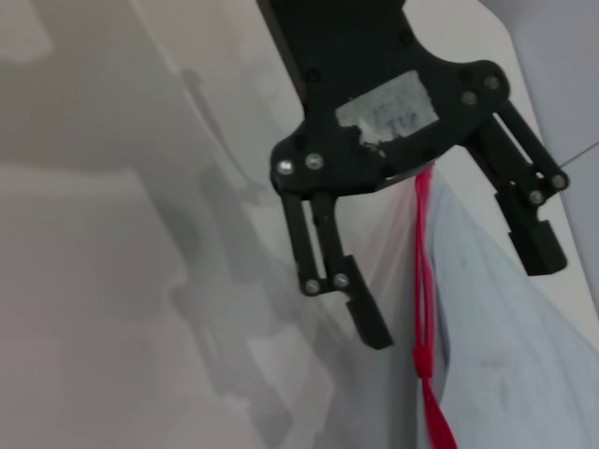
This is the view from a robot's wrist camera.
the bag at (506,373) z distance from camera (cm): 34.6
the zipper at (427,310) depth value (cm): 32.7
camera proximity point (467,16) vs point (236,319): point (236,319)
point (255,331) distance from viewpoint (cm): 25.3
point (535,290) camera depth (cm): 42.3
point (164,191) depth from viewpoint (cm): 26.4
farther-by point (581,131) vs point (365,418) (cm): 30.2
